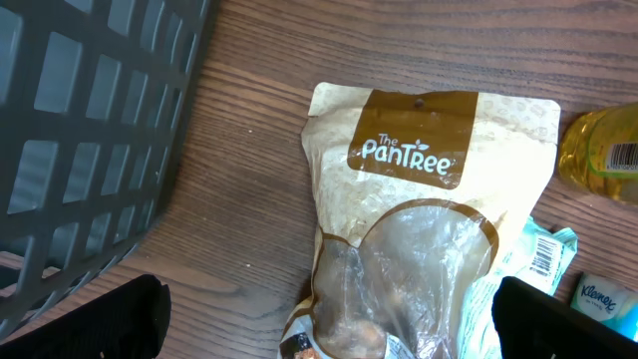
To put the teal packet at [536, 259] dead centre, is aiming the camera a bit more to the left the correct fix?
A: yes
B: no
B

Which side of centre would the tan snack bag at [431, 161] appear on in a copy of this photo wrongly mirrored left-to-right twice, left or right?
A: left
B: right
B

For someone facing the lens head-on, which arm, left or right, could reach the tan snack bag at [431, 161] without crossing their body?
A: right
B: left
B

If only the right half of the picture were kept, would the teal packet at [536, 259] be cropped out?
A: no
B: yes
A

